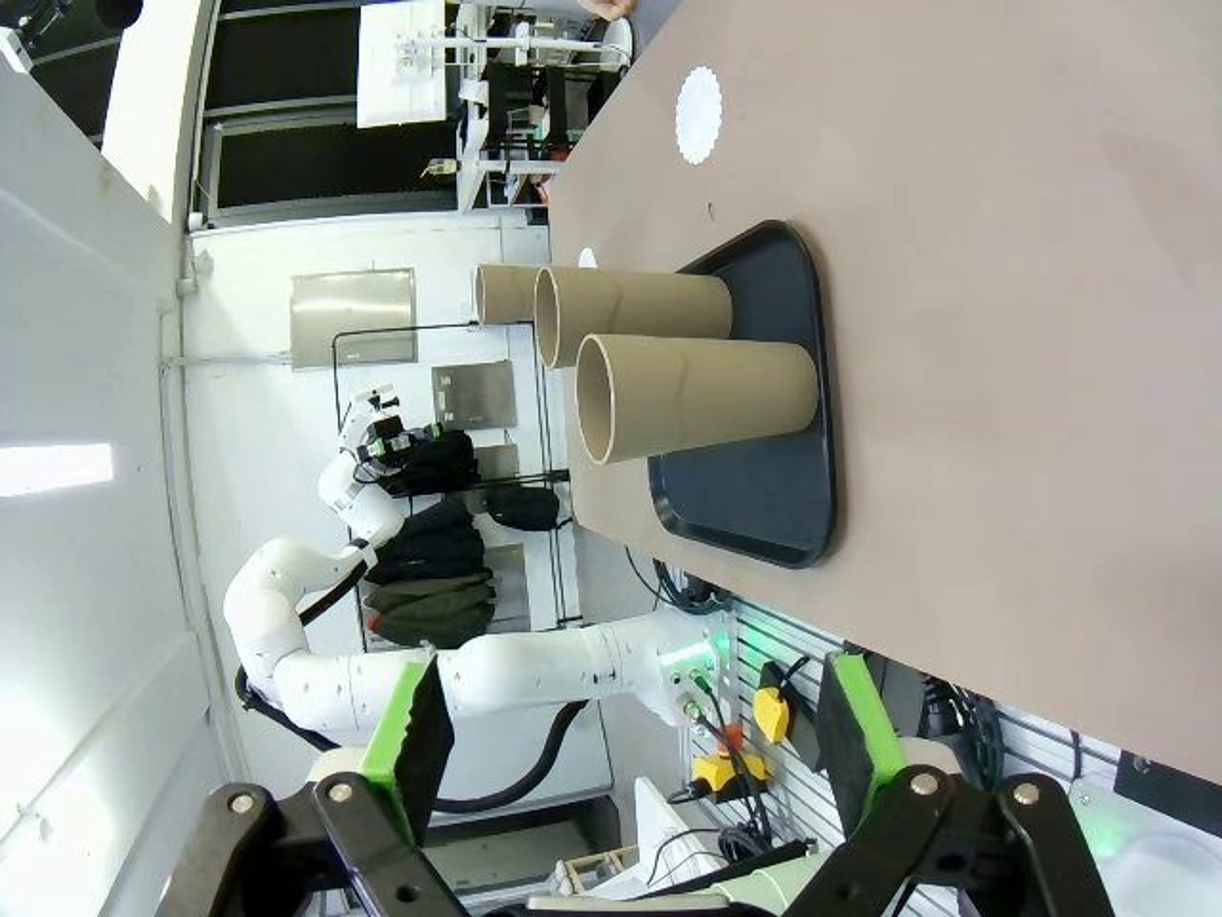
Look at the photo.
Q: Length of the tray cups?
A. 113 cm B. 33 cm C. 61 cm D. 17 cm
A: D
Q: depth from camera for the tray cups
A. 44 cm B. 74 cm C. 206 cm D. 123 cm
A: A
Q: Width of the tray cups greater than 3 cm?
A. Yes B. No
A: A
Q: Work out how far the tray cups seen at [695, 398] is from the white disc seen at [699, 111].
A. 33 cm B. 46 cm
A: A
